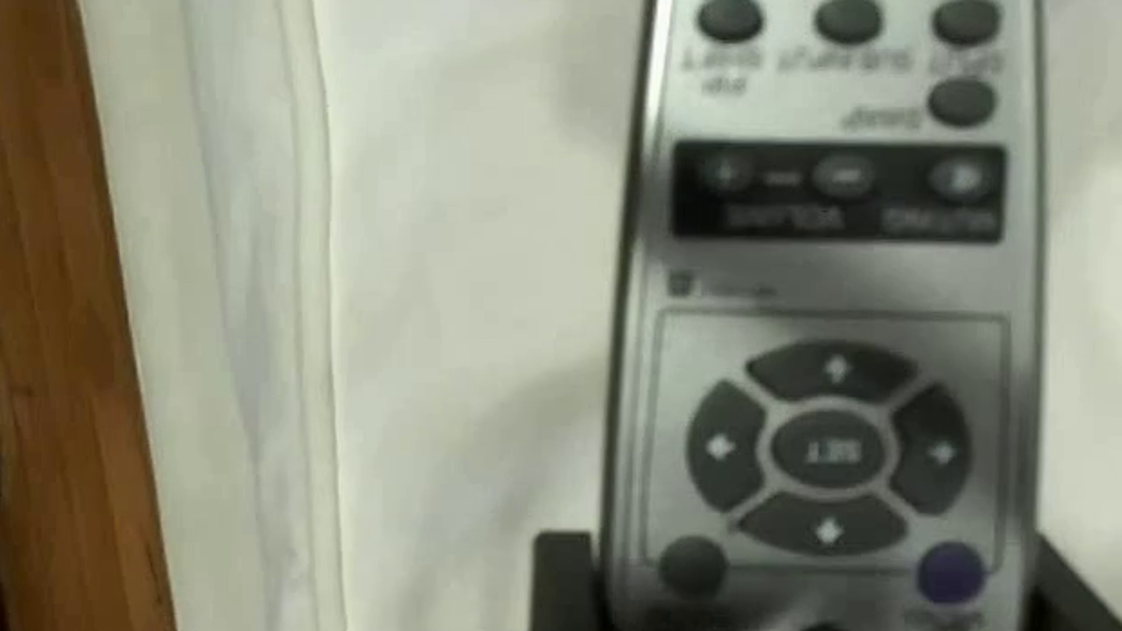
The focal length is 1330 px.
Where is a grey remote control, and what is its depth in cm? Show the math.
Position in the image: (829, 285)
Edge pixels: (614, 355), (1040, 368)
Apparent span = √((1040 - 614)² + (368 - 355)²) = 426 px
Physical span ≈ 4.7 cm
Depth = focal length · physical span / apparent span = 1330 · 4.7 / 426 = 14.7 cm
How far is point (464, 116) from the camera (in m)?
0.238
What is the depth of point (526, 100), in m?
0.234
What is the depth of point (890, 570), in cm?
14.9
